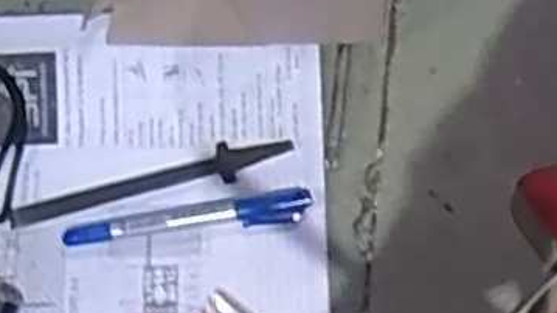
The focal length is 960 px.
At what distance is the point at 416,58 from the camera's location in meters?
0.535

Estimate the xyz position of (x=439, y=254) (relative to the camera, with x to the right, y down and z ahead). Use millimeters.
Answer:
(85, 52, 508)

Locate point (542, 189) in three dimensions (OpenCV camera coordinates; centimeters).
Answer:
(13.9, 1.8, 50.6)

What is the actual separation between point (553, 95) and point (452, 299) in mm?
126

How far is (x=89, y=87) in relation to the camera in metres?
0.528

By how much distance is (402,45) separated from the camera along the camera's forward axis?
0.536 meters

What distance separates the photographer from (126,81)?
0.527m

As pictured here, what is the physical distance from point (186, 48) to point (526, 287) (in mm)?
221

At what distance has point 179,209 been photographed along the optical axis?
51.3 cm

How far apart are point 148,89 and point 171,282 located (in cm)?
10.7

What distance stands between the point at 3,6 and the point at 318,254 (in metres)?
0.226

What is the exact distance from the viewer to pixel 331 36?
52.3cm

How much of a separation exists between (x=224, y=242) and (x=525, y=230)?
160mm

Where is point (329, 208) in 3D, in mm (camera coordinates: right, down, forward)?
(27, 28, 513)

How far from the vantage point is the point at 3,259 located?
506mm

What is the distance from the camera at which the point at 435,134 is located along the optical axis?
52.3 centimetres

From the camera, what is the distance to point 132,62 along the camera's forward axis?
1.728ft

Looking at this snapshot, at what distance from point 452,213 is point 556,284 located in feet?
0.211
